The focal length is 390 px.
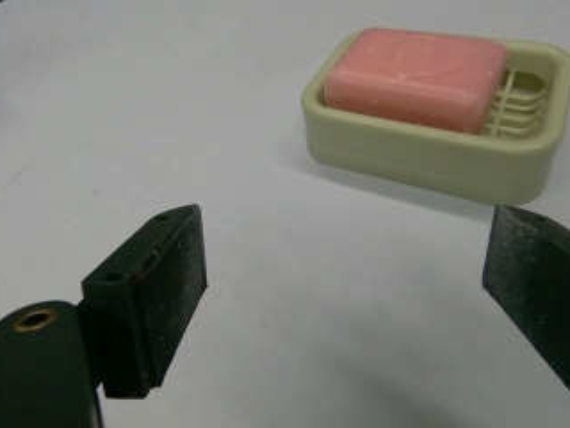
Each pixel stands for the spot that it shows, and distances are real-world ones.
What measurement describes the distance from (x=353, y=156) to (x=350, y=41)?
0.077 meters

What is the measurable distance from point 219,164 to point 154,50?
0.172m

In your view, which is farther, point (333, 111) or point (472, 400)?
point (333, 111)

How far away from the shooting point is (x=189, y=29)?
0.352m

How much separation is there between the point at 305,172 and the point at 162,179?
8.6 cm

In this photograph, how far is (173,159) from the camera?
0.242 meters

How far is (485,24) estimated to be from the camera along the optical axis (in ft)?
0.864

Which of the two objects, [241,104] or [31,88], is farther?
[31,88]

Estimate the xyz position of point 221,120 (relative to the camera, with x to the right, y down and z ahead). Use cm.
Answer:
(-4.1, -6.1, 25.7)

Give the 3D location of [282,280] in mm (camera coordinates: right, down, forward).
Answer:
(-1, 30, 173)

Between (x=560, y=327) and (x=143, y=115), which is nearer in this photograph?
(x=560, y=327)

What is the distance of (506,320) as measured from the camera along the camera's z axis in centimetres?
14.1

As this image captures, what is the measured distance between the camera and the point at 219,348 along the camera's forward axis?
6.31 inches

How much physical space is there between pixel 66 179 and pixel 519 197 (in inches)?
10.14

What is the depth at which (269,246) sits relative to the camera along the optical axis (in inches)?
7.33

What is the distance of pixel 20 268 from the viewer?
0.703 ft

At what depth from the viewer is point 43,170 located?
265mm

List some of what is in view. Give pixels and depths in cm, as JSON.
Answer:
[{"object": "cream soap dish", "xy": [435, 164], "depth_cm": 17.3}]
